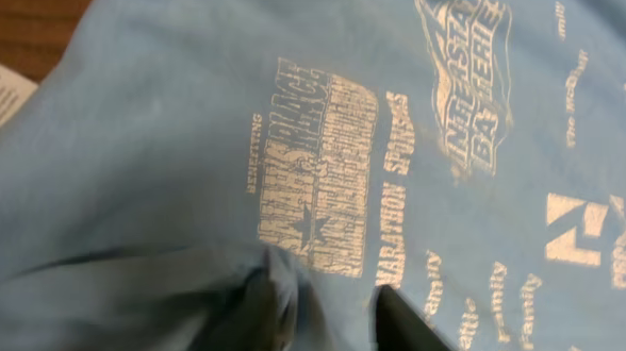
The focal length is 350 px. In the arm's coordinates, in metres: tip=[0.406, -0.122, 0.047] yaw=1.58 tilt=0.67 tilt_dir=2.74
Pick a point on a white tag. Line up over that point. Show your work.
White tag: pixel (12, 88)
Spot straight below the gripper: (288, 274)
Offset right in the picture ≈ -0.103 m
Offset up in the picture ≈ 0.068 m
Picture right, in the arm's axes = (cos(yaw), sin(yaw)) = (cos(1.58), sin(1.58)) = (-0.009, 1.000)
Picture up, in the arm's axes = (-sin(yaw), cos(yaw)) = (-1.000, -0.009)
Move = offset right × picture right + offset up × picture up = -0.103 × (-0.009, 1.000) + 0.068 × (-1.000, -0.009) = (-0.067, -0.104) m
Target = tip + move = (0.406, -0.122) + (-0.067, -0.104) = (0.339, -0.226) m
Distance to move = √((-0.067)² + (-0.104)²) = 0.124 m
Lined up before the move (within 0.02 m)? 0.124 ≥ 0.02, so no
